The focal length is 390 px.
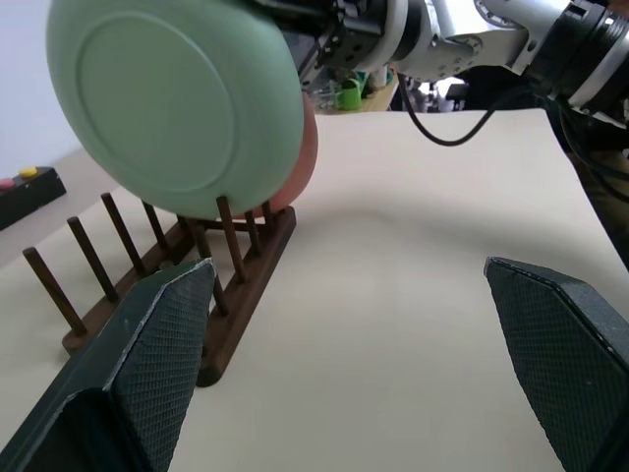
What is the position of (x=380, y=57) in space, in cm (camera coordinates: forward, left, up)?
(28.0, -4.8, 13.1)

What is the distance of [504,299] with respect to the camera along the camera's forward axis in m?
0.09

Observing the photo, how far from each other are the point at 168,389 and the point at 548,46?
1.056 feet

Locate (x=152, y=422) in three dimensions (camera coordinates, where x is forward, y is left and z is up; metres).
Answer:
(0.065, 0.028, -0.032)

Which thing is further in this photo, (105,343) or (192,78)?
(192,78)

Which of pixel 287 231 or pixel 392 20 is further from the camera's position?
pixel 287 231

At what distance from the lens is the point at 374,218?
1.359ft

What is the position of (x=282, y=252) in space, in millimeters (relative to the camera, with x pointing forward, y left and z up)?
(383, 32, -14)

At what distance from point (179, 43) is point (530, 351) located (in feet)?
0.72

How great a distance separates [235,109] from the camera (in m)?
0.23

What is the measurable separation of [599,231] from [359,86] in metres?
0.91

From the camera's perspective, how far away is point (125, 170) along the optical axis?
278 mm

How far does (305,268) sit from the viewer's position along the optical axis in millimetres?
360

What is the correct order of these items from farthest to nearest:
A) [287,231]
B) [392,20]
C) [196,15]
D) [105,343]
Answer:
[287,231] → [392,20] → [196,15] → [105,343]

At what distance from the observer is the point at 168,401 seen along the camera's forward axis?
0.07 meters

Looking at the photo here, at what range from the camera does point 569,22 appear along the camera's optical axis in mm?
259

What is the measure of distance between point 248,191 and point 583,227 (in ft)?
1.02

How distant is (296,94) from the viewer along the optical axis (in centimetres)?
24.3

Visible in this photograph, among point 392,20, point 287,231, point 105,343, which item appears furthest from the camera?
point 287,231

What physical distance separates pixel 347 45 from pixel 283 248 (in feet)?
0.64

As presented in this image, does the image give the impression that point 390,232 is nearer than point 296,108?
No

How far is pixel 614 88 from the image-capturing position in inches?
10.55
